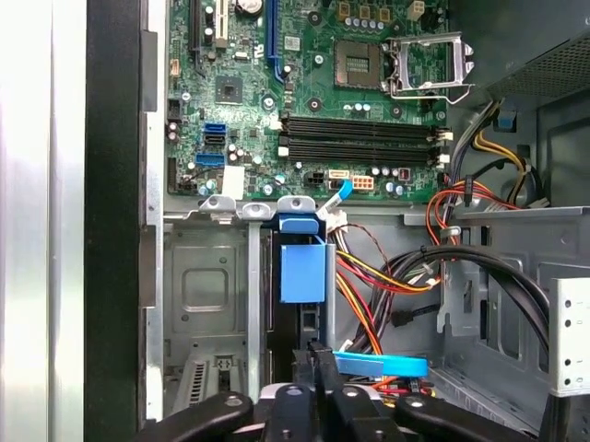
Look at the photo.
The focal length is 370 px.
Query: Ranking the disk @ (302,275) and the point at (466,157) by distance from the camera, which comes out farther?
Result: Comparing the disk @ (302,275) with the point at (466,157), the object at greater depth is the point at (466,157).
